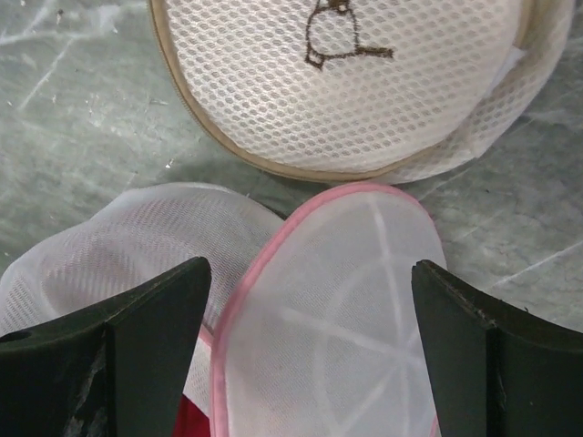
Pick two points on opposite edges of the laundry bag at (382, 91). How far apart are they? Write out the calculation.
True span ≈ 17.1 cm
Opposite edges: (178, 91), (537, 91)
Apparent span = 537 - 178 = 359 px
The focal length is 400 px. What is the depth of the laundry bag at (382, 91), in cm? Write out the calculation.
Distance from the camera = focal length · true span / apparent span = 400 · 17.1 / 359 = 19.1 cm
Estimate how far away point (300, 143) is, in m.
0.19
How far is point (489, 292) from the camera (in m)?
0.25
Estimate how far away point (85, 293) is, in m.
0.17
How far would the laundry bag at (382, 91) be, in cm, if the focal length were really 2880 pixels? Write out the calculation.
Distance from the camera = focal length · true span / apparent span = 2880 · 17.1 / 359 = 137.2 cm
